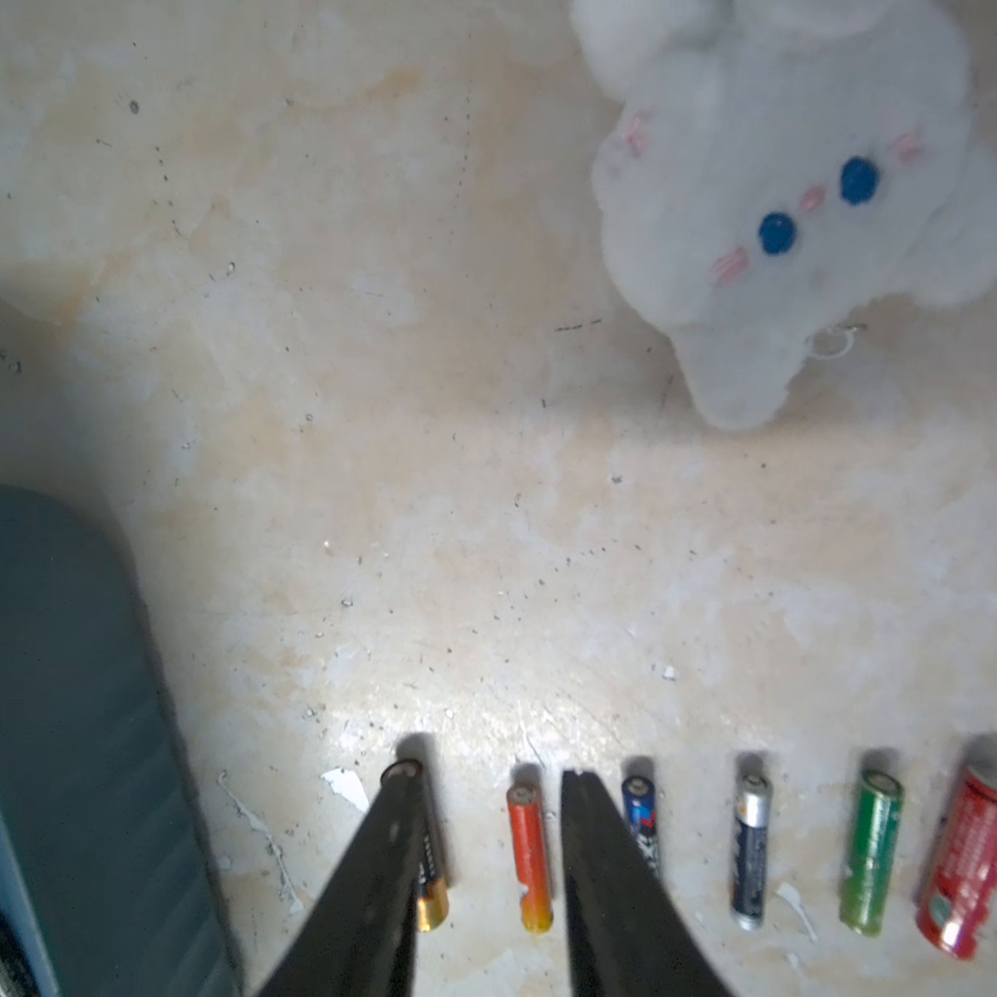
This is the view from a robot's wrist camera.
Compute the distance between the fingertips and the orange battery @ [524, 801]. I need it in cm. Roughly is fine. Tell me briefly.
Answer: About 9 centimeters.
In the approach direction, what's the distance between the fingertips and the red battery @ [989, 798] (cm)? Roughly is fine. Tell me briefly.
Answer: Roughly 3 centimeters ahead of the tips.
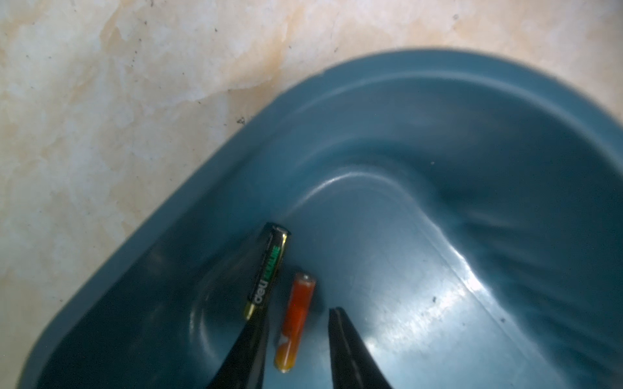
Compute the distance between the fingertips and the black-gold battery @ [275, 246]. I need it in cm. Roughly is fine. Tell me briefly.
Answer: About 3 centimeters.
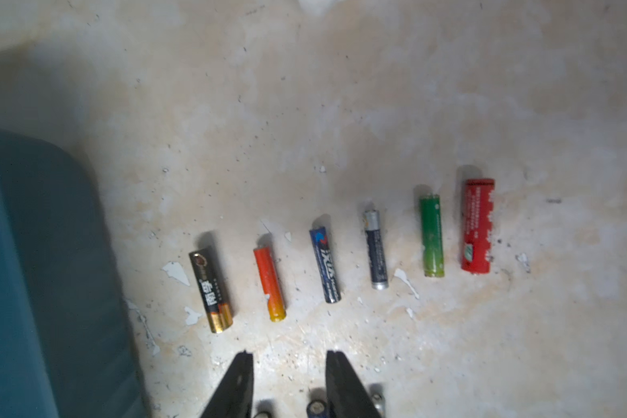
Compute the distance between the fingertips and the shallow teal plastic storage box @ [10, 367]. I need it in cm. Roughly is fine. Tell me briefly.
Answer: About 23 centimeters.
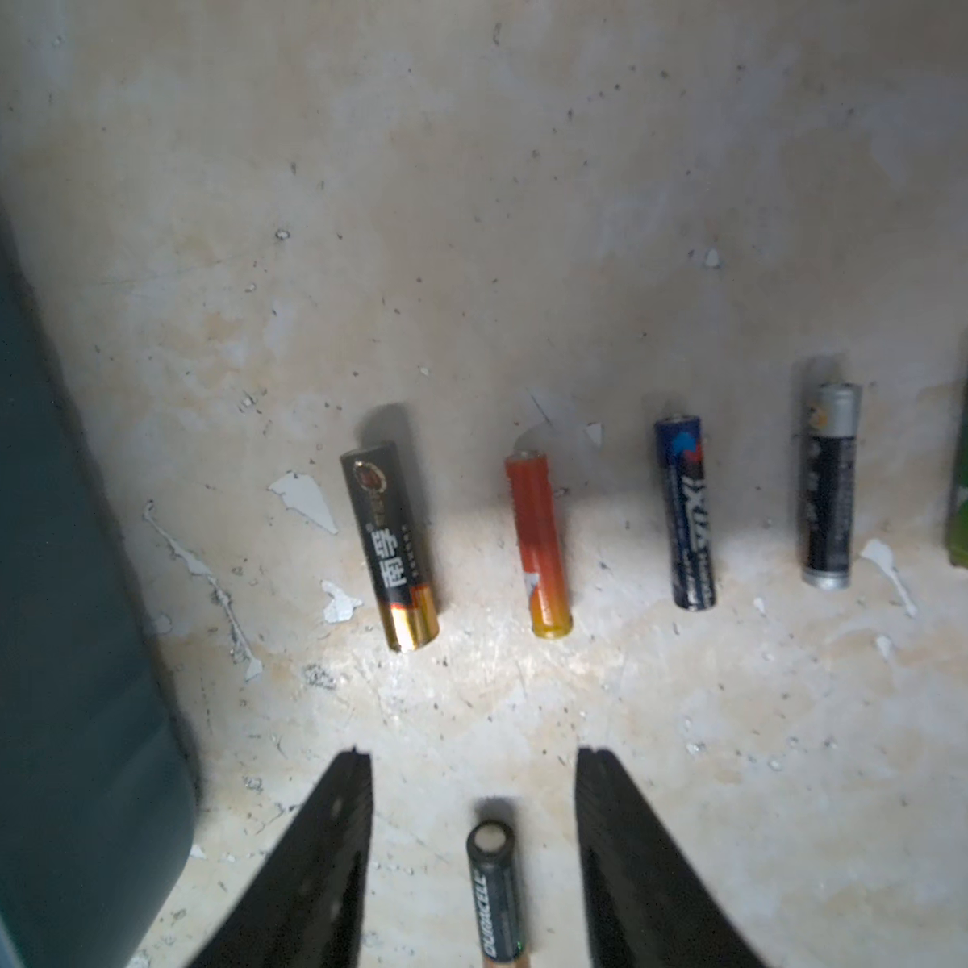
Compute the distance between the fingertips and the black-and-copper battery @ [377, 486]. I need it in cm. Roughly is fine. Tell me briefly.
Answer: About 6 centimeters.
